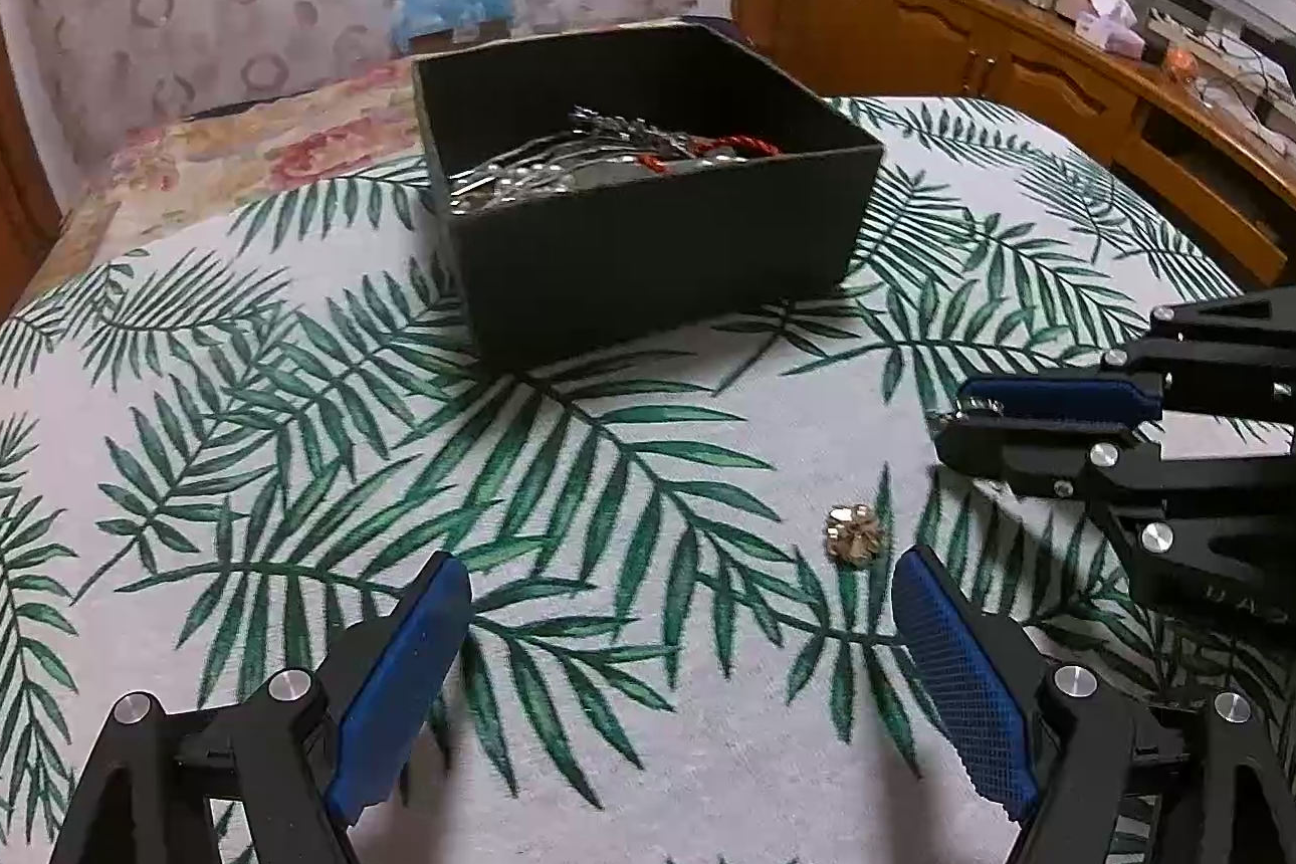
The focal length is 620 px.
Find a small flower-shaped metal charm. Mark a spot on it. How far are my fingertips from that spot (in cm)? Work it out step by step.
Where the fingertips would meet: at (682, 554), depth ≈ 13.1 cm
Small flower-shaped metal charm: at (854, 535), depth ≈ 14.7 cm
Ahead = object depth − fingertip depth = 14.7 − 13.1 = 1.6 cm
Right of the fingertips ≈ 4.3 cm
Down from the fingertips ≈ 0.1 cm
Total distance = √(ahead² + right² + down²) = √(1.6² + 4.3² + 0.1²) = 4.6 cm
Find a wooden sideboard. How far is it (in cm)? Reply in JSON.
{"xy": [854, 23], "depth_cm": 145.9}
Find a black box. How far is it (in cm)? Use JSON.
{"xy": [559, 277], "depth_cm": 15.5}
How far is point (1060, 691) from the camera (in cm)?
6.6
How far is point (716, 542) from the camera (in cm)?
14.6
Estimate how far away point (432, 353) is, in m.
0.18
